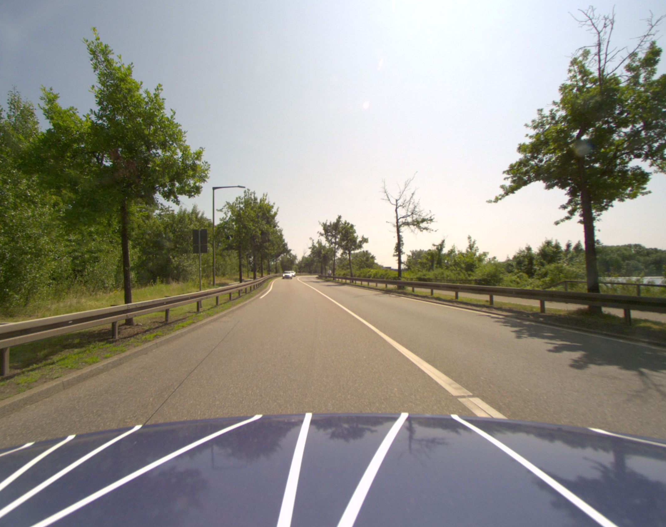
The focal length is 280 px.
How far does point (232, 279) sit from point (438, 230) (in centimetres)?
2570

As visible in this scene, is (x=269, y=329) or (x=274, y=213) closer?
(x=269, y=329)

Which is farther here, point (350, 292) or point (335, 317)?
point (350, 292)

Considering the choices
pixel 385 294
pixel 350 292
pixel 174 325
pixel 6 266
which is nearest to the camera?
pixel 174 325

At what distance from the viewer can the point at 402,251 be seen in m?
20.3

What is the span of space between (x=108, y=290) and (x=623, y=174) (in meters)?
20.0

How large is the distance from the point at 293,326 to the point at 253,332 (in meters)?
1.30

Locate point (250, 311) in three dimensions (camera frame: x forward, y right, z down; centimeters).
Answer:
(1138, -346, 198)

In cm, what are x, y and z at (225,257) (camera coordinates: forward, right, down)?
(5285, -2093, -117)

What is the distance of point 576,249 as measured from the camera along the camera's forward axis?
17429mm

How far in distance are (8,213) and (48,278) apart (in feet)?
10.8

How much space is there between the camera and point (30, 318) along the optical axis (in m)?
8.78

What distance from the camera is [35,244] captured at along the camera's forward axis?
9.05 m

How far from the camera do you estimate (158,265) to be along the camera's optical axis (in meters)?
21.6

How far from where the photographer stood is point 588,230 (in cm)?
833

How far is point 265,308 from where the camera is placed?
40.1 feet

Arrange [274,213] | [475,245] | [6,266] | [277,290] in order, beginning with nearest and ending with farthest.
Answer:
[6,266]
[277,290]
[475,245]
[274,213]

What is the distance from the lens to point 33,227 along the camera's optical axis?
28.2 ft

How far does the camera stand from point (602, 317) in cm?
811

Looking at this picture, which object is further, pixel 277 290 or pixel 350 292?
pixel 277 290

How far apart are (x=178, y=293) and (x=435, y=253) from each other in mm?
20955

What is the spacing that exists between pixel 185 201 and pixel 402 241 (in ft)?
50.3

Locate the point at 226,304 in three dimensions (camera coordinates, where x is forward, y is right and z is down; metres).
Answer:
(12.14, -4.79, 1.84)
